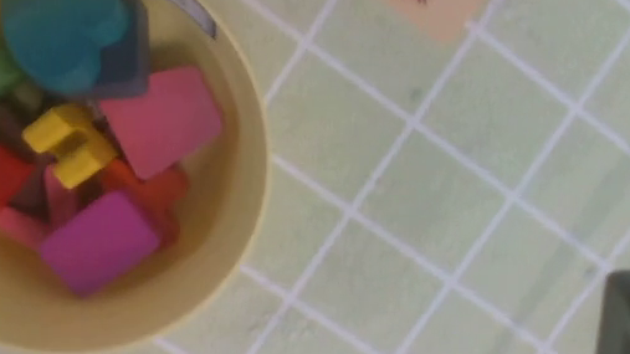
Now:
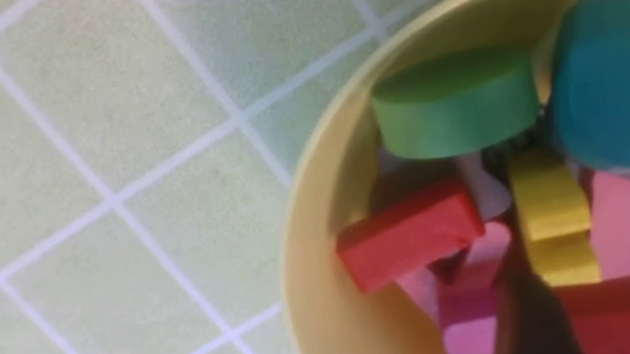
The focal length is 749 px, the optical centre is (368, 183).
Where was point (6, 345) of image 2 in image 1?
out of view
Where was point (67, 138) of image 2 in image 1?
out of view
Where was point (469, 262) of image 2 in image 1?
[45, 192]
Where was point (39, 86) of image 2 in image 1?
out of view
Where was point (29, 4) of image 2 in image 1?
out of view
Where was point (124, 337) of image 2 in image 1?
out of view
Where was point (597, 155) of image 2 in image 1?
[52, 78]
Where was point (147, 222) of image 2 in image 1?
out of view
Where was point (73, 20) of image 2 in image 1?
out of view
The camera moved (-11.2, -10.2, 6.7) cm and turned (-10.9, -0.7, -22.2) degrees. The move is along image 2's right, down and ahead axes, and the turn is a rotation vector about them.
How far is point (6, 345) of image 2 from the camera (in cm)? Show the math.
Same point in image 1: out of view, so can't triangulate
Estimated depth ≈ 21.1 cm
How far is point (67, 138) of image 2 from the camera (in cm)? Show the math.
Same point in image 1: out of view, so can't triangulate
Estimated depth ≈ 18.8 cm
